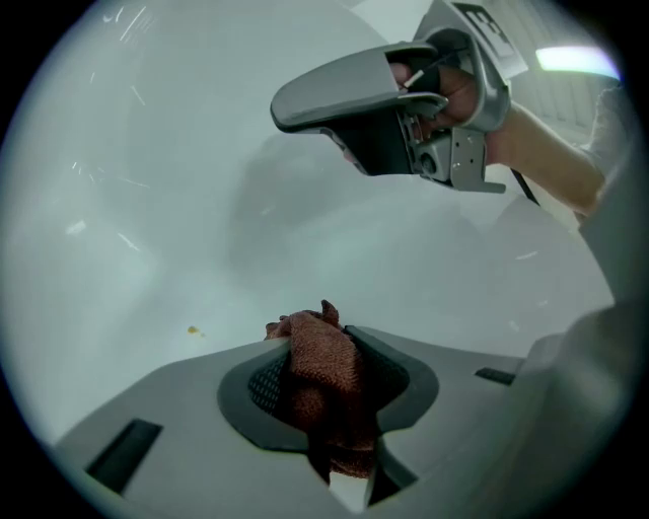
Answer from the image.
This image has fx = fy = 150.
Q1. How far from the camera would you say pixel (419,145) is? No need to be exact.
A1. 99mm

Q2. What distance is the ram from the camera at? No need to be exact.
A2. no ram in view

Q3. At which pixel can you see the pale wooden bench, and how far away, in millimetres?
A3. no pale wooden bench in view

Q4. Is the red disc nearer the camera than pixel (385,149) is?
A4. red disc not found

